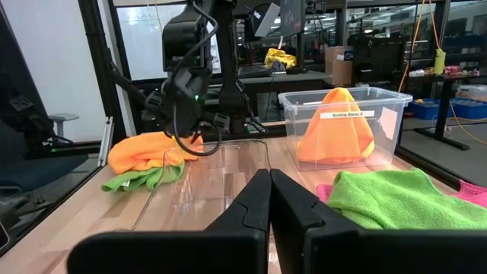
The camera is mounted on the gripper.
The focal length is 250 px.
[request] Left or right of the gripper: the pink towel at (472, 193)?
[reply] Confirmed: right.
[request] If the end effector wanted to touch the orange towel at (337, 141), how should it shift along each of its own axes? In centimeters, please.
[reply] It's 17.5 cm to the right, 13.3 cm down and 38.1 cm forward in the gripper's frame.
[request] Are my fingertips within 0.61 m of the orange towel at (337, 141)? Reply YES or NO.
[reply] YES
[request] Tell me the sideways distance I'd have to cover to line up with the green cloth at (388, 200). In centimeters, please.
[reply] Best guess: 19.0 cm to the right.
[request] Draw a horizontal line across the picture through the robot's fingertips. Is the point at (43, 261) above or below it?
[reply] The point at (43, 261) appears below the robot's fingertips in the picture.
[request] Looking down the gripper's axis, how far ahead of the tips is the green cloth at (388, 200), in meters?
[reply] It's 0.201 m.
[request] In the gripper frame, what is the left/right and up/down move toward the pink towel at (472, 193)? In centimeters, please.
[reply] In the tool frame, pointing the fingers straight at the pink towel at (472, 193) calls for a shift of 34.3 cm to the right and 16.2 cm down.
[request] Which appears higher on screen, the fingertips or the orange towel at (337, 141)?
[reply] In the 2D image, the orange towel at (337, 141) appears higher than the fingertips.
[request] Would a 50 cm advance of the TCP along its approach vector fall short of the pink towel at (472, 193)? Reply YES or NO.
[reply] NO
